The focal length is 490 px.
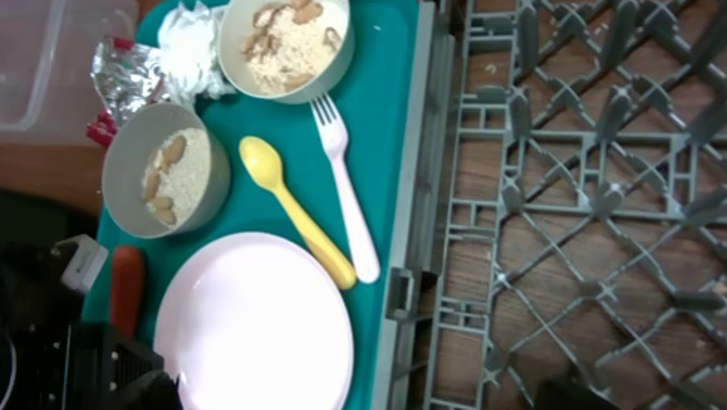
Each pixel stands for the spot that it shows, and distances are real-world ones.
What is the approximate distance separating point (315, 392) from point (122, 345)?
147 millimetres

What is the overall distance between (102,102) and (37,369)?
24.4cm

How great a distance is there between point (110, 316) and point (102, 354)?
123 mm

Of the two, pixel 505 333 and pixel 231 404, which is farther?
pixel 231 404

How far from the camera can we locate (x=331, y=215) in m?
0.396

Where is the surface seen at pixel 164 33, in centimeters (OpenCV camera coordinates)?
(-17.7, -15.2, 42.9)

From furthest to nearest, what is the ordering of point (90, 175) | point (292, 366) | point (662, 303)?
point (90, 175) → point (292, 366) → point (662, 303)

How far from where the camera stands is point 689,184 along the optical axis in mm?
308

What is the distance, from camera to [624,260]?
318mm

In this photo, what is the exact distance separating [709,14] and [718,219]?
5.44 inches

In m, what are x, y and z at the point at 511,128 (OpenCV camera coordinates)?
(0.104, -0.053, 0.345)

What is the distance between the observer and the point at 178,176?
1.468 ft

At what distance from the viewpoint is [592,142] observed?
0.327m

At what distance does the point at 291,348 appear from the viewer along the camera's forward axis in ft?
1.266

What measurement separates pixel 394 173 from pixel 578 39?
0.162 metres

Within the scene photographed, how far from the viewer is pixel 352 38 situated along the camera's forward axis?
0.386m

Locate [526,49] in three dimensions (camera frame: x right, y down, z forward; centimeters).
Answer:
(10.8, -10.2, 32.4)

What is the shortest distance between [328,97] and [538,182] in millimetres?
178

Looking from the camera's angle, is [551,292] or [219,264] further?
[219,264]

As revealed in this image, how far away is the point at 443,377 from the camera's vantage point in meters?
0.341

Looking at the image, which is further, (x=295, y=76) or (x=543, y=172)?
(x=295, y=76)

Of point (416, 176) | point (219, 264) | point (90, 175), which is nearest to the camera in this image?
point (416, 176)

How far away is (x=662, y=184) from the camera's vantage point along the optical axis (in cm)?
30.9
